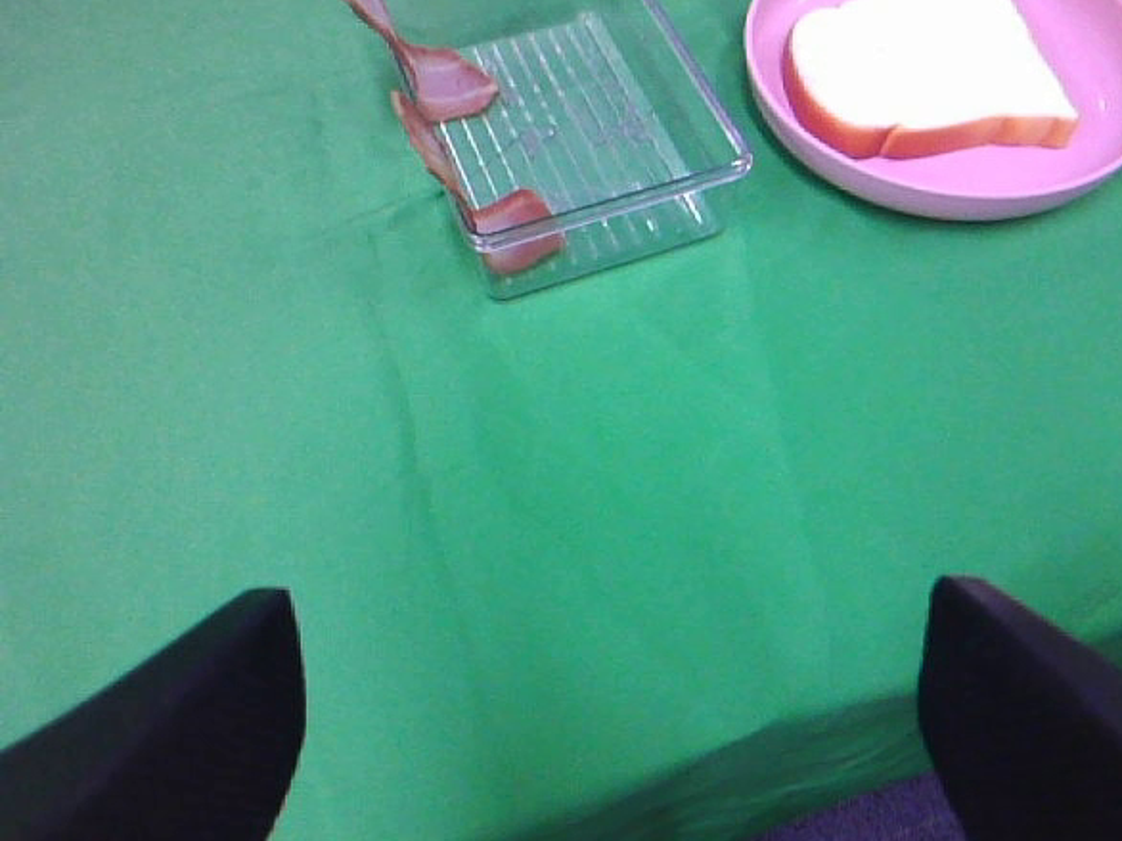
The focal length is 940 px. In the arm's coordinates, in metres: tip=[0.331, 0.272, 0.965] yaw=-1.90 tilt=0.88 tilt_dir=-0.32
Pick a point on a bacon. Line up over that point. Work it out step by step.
Bacon: pixel (452, 89)
Going straight down, the gripper lands at: (597, 837)
Error right in the picture ≈ -0.081 m
Error up in the picture ≈ 0.360 m
Picture right, in the arm's axes = (cos(yaw), sin(yaw)) = (cos(-1.90), sin(-1.90)) = (-0.323, -0.946)
Picture up, in the arm's axes = (-sin(yaw), cos(yaw)) = (0.946, -0.323)
Move = error right * picture right + error up * picture up = -0.081 * (-0.323, -0.946) + 0.360 * (0.946, -0.323) = (0.367, -0.040) m
Goal = tip + move = (0.331, 0.272) + (0.367, -0.040) = (0.698, 0.232) m
Length of the move = sqrt(0.367^2 + (-0.040)^2) = 0.369 m
Lined up before the move (within 0.02 m)? 0.369 >= 0.02, so no
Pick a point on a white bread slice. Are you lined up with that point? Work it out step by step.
White bread slice: pixel (912, 73)
Going straight down, the gripper lands at: (597, 837)
Error right in the picture ≈ 0.156 m
Error up in the picture ≈ 0.349 m
Picture right, in the arm's axes = (cos(yaw), sin(yaw)) = (cos(-1.90), sin(-1.90)) = (-0.323, -0.946)
Picture up, in the arm's axes = (-sin(yaw), cos(yaw)) = (0.946, -0.323)
Move = error right * picture right + error up * picture up = 0.156 * (-0.323, -0.946) + 0.349 * (0.946, -0.323) = (0.280, -0.260) m
Goal = tip + move = (0.331, 0.272) + (0.280, -0.260) = (0.611, 0.012) m
Length of the move = sqrt(0.280^2 + (-0.260)^2) = 0.382 m
Lined up (within 0.02 m)? 0.382 >= 0.02, so no
